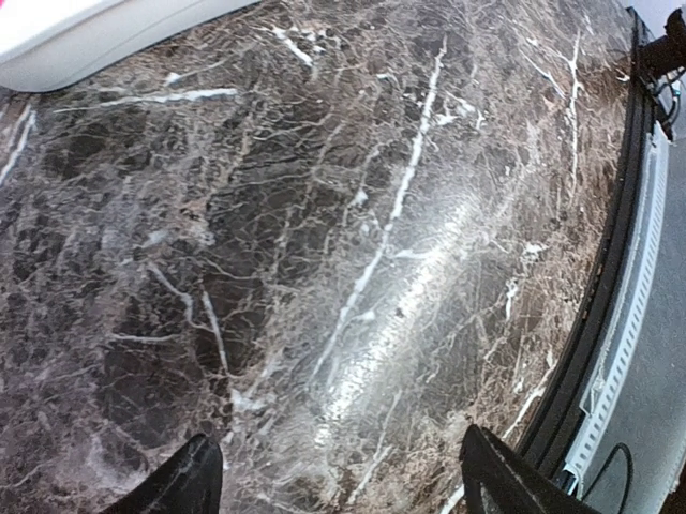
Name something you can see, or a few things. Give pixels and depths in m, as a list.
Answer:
- counter [354, 214]: 0.218 m

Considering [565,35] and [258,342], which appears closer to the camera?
[258,342]

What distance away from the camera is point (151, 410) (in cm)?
17.1

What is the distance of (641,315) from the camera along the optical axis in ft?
1.032

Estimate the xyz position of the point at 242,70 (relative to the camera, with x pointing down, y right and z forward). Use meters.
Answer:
(-0.118, -0.057, 0.205)

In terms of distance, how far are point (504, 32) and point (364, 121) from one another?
0.685 feet

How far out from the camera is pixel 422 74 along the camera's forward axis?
248 millimetres

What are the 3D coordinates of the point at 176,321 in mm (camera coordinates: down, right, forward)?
(34, -84, 181)

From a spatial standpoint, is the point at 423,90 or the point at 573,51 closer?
the point at 423,90

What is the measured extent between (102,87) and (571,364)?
1.358 ft

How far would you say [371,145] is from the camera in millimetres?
227

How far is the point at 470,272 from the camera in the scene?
0.241 meters

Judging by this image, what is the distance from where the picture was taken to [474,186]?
0.820 feet

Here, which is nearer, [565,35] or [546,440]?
[546,440]

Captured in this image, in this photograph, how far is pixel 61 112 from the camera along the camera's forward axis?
16.7 cm

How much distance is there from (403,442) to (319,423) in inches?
2.34

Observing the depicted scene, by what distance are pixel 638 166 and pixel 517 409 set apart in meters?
0.357

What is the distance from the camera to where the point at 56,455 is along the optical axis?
0.148 metres
